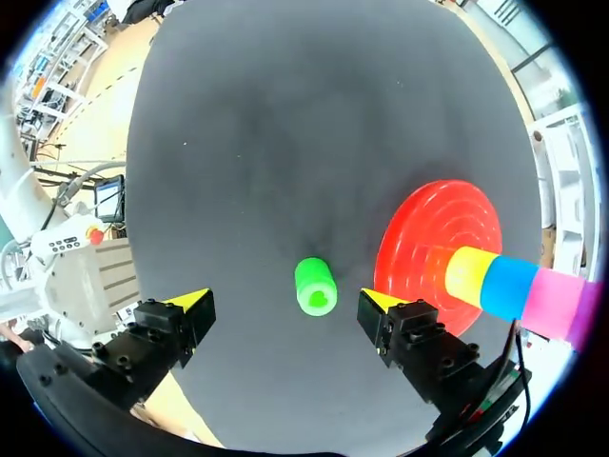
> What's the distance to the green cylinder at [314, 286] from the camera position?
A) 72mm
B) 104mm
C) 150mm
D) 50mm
B
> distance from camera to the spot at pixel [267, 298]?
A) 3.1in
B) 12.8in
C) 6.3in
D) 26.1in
C
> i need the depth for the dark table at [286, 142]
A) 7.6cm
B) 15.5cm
B
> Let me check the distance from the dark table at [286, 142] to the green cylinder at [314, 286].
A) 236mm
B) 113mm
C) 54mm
B
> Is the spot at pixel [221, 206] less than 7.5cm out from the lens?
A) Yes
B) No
B
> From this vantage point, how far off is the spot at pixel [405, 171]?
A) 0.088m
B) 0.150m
B
